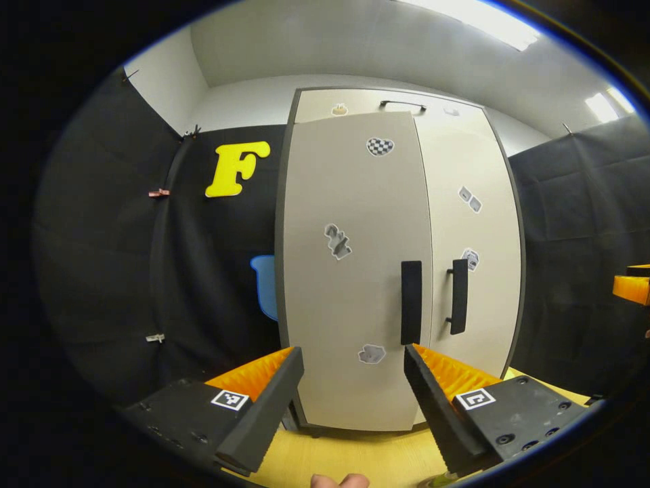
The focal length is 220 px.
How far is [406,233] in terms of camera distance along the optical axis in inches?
13.02

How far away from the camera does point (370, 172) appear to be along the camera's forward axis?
35.5 centimetres

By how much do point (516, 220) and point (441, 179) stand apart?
0.221 metres

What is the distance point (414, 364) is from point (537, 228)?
1141mm

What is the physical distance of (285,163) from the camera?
15.97 inches

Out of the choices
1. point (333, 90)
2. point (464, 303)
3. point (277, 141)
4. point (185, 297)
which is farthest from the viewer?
point (277, 141)

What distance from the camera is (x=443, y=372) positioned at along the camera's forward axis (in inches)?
3.47

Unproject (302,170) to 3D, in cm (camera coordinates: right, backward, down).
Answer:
(-4.5, -38.9, -15.8)

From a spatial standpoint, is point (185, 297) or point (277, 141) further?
point (277, 141)

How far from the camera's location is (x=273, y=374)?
0.104 m

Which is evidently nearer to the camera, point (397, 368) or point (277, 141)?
point (397, 368)

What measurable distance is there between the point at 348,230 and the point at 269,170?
75.4 cm

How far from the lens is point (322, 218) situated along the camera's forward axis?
0.366 meters

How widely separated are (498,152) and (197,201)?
1.117 meters

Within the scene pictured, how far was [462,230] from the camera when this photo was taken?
13.22 inches

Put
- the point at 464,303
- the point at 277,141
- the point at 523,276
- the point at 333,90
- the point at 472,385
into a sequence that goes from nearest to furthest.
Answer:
the point at 472,385 → the point at 464,303 → the point at 523,276 → the point at 333,90 → the point at 277,141

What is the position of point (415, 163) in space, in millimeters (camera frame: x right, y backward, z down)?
(156, -337, -164)

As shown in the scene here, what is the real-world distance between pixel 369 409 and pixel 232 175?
1.073 metres

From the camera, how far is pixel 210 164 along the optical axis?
890 millimetres

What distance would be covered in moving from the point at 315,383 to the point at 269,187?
861mm

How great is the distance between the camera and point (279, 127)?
3.269 feet

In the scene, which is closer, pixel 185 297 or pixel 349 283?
pixel 349 283

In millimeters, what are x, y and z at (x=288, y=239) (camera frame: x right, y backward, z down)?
(-66, -380, -9)
